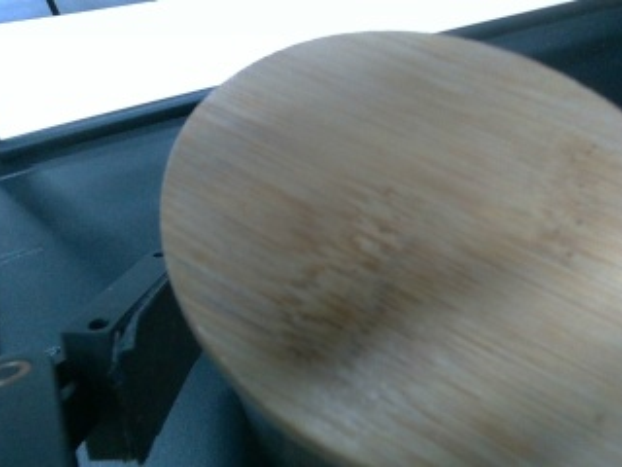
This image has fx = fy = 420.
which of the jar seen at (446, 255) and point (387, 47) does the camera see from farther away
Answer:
point (387, 47)
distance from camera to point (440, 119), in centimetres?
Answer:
6.0 centimetres
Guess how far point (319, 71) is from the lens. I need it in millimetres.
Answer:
66 millimetres
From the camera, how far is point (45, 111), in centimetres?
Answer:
20.9 centimetres
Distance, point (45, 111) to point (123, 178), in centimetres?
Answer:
7.8 centimetres
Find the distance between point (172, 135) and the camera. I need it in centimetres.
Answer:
18.2 centimetres
